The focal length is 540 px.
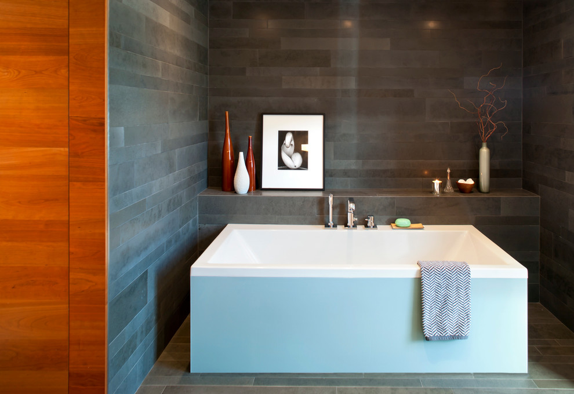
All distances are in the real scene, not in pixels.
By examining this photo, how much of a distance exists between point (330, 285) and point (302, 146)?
1.70 m

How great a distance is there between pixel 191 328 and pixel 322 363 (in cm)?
75

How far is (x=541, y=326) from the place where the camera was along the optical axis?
12.1ft

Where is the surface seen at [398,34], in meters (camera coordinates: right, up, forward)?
(0.90, 1.31, 4.33)

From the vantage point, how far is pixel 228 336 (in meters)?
2.98

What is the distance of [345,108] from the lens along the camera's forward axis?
14.4 ft

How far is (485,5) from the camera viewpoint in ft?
14.1

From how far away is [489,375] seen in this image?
9.79 feet

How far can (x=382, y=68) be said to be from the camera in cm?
435

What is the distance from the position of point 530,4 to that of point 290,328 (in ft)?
10.3

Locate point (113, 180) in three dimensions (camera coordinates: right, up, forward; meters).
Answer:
(-0.80, 0.08, 2.48)

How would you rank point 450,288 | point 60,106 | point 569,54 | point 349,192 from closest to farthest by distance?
point 60,106 → point 450,288 → point 569,54 → point 349,192

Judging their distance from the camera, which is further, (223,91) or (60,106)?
(223,91)

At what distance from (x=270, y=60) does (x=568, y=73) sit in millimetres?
2175

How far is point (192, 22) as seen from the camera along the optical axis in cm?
389

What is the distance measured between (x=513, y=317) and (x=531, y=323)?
38.6 inches

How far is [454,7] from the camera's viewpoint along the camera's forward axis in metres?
4.31

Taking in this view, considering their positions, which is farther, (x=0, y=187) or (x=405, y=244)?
(x=405, y=244)

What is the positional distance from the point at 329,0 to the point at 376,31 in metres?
0.45

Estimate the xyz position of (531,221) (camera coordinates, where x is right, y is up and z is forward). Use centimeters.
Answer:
(186, -18, 407)

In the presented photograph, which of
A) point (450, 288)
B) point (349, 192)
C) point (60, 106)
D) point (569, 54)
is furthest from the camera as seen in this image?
point (349, 192)

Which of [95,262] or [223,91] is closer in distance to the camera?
[95,262]

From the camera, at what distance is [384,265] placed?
9.76 feet
